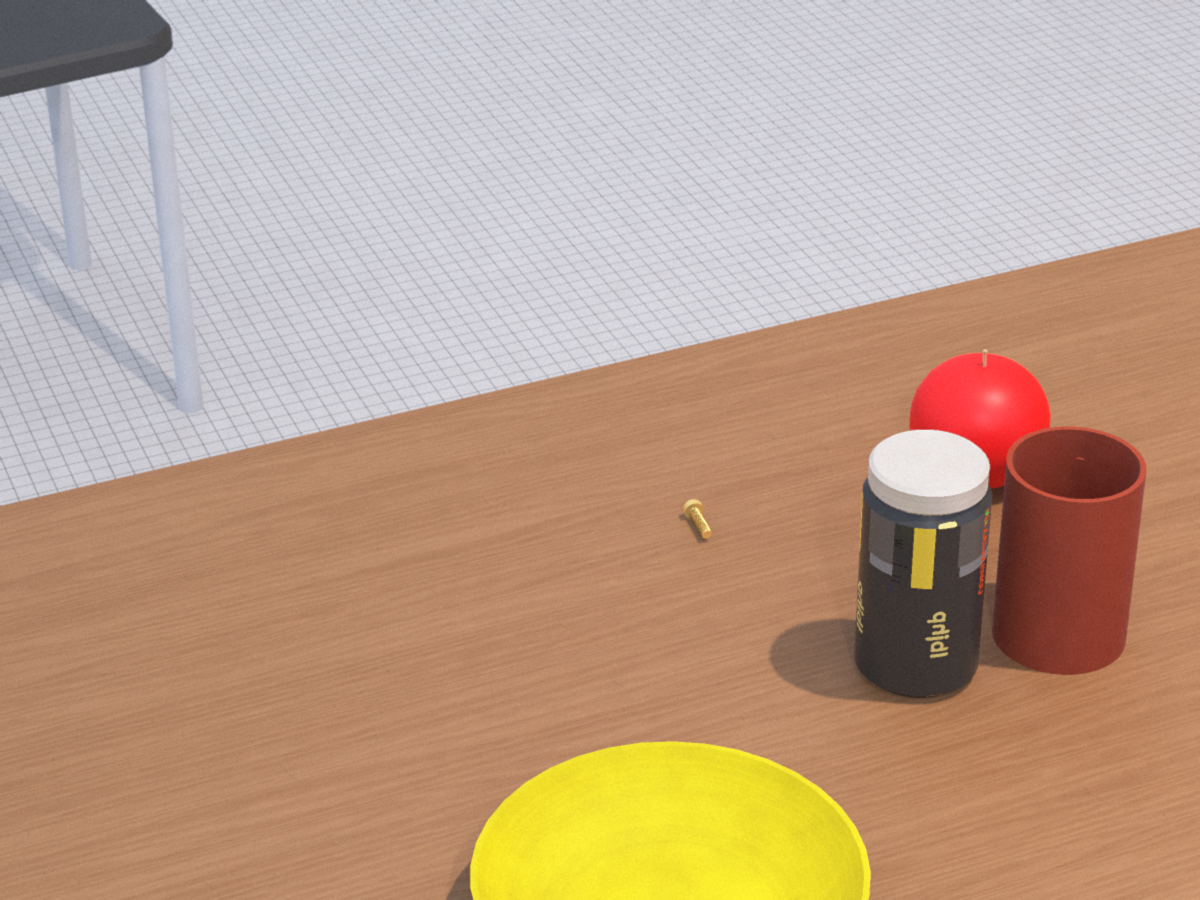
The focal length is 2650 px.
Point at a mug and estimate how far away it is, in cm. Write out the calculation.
Position in the image: (1067, 549)
Edge pixels: (1058, 673), (1079, 427)
Span in the image = sqrt((1079 - 1058)^2 + (673 - 427)^2) = 247 px
Physical span: about 13.2 cm
Distance from the camera = focal length * physical span / span in the image = 2650 * 13.2 / 247 = 141.6 cm
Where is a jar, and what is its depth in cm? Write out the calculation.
Position in the image: (922, 563)
Edge pixels: (915, 697), (930, 430)
Span in the image = sqrt((930 - 915)^2 + (697 - 430)^2) = 267 px
Physical span: about 14.2 cm
Distance from the camera = focal length * physical span / span in the image = 2650 * 14.2 / 267 = 140.9 cm
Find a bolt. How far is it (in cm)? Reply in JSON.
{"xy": [695, 515], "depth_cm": 153.5}
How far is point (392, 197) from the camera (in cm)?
342.1
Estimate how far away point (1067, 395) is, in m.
1.656
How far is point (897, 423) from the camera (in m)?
1.631
